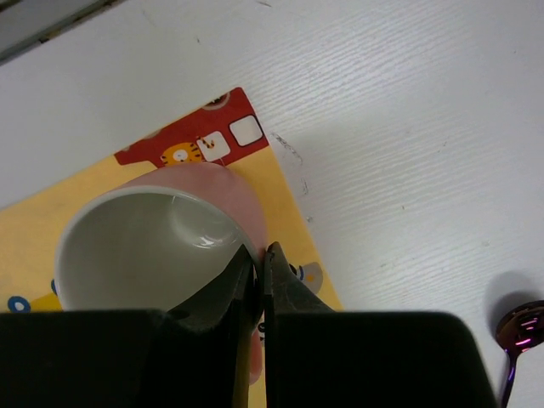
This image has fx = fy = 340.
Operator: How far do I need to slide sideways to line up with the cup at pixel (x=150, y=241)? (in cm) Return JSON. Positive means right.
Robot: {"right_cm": -6.3}
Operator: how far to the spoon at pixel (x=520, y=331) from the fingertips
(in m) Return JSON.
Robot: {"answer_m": 0.200}
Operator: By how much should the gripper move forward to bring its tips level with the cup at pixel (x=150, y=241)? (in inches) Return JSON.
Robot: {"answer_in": 0.9}
